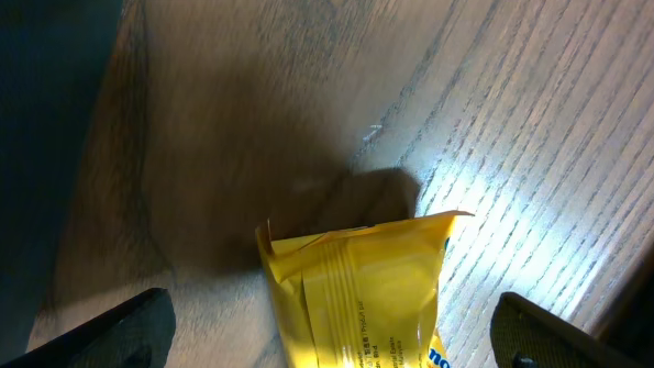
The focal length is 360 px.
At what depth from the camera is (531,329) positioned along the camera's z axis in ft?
0.25

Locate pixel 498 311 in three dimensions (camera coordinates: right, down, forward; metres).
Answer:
(0.045, 0.033, 0.093)

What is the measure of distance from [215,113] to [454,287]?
101mm

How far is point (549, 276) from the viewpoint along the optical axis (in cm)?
13.6

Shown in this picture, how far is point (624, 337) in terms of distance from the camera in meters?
0.15

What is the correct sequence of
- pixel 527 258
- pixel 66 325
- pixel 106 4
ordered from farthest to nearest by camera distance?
pixel 527 258
pixel 66 325
pixel 106 4

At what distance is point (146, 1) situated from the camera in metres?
0.09

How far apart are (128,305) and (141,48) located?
65 millimetres

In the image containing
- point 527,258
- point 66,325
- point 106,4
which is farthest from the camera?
point 527,258

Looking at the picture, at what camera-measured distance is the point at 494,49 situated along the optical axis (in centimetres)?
11.0

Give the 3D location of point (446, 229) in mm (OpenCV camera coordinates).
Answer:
(34, 13, 100)

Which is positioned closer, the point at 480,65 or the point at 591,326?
the point at 480,65

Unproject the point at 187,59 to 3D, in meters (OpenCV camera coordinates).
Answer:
(-0.038, -0.034, 0.097)

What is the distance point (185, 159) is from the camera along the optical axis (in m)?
0.10

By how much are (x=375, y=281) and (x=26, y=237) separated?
0.324ft

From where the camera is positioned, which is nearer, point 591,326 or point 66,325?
point 66,325

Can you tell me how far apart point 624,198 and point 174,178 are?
16.0 cm

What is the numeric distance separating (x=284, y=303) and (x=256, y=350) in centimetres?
3.6

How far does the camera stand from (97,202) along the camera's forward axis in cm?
10.2

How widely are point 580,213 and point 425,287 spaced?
0.08 meters

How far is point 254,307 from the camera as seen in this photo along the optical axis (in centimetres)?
11.9

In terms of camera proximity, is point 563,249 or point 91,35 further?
point 563,249

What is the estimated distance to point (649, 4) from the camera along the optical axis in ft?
0.38
